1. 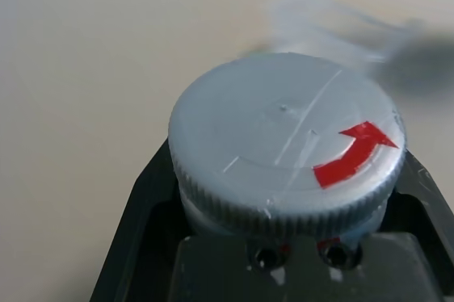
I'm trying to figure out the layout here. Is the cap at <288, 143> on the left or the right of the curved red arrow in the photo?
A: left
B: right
A

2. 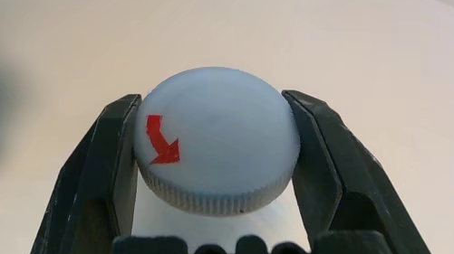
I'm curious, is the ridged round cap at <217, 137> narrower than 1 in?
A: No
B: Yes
A

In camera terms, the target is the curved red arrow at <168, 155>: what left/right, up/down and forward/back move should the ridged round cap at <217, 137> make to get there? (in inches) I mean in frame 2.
left by 0.5 in / down by 0.2 in / back by 0.1 in

